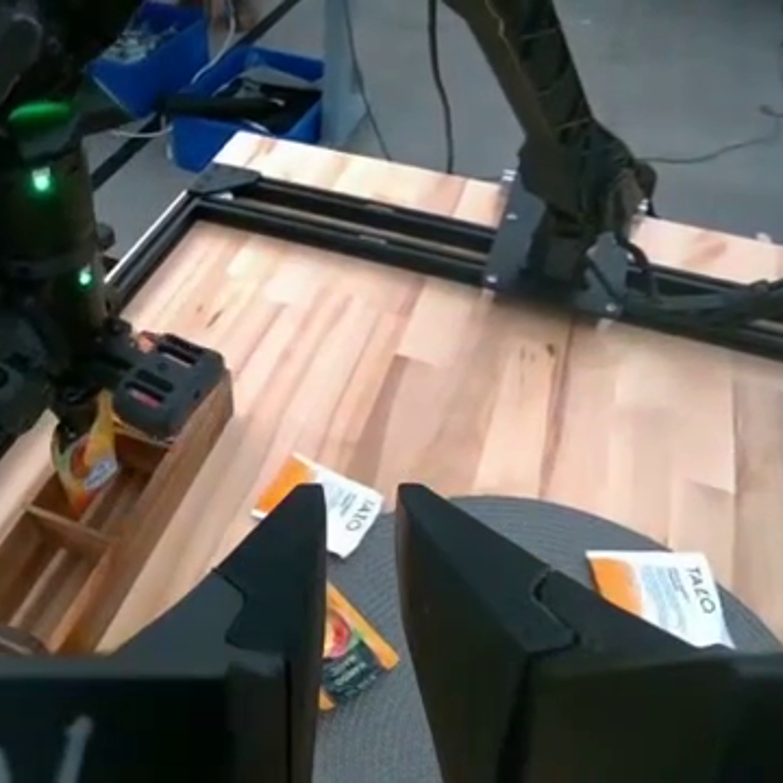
Getting the TCP in line with the wooden tray located at (35, 605) takes 18 cm left and 22 cm down.
Depth-wise, along the approach, the wooden tray located at (35, 605) lies in front of the fingers by 28 cm.
